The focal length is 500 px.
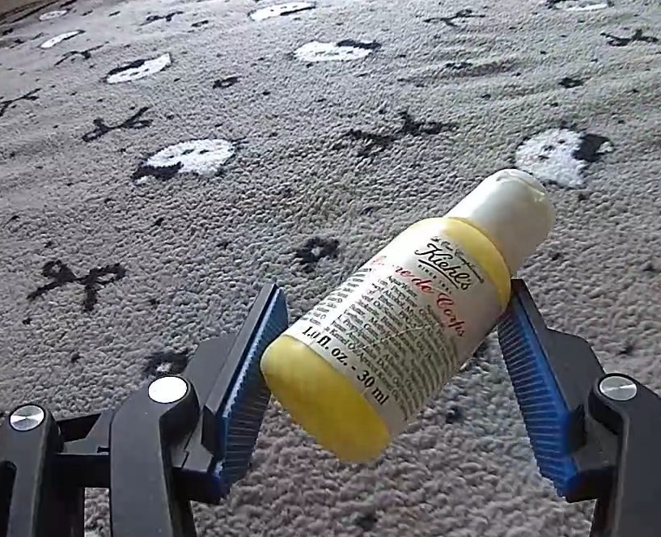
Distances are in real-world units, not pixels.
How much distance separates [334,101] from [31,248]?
30.2 centimetres

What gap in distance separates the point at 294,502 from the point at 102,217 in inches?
10.61

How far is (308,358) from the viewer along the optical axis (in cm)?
8.7

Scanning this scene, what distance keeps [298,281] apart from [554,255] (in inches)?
6.21

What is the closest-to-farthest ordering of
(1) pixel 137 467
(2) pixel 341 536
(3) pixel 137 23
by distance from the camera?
(1) pixel 137 467
(2) pixel 341 536
(3) pixel 137 23

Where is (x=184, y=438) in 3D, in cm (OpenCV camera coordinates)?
(-2.5, 3.0, 7.9)

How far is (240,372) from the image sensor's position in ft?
0.299

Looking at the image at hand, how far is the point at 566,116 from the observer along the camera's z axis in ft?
1.267

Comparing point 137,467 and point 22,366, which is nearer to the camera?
point 137,467

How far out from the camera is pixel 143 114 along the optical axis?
1.561 ft

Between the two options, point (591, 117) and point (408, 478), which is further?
point (591, 117)

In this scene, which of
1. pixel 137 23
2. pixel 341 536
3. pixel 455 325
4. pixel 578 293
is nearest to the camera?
pixel 455 325

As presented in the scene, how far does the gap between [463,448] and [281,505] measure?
0.282 ft

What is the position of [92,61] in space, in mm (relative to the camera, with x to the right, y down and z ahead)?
(-348, -271, 606)

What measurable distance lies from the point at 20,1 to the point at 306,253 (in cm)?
134.8

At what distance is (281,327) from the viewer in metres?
0.113

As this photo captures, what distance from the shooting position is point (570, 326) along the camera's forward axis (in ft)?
0.823

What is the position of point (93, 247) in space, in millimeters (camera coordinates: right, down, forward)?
(-179, -8, 346)

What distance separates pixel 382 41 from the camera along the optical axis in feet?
1.736

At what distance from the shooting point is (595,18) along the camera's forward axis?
541 millimetres

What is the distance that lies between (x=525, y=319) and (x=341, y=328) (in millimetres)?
39

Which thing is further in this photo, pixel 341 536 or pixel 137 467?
pixel 341 536

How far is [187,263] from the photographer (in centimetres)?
32.2
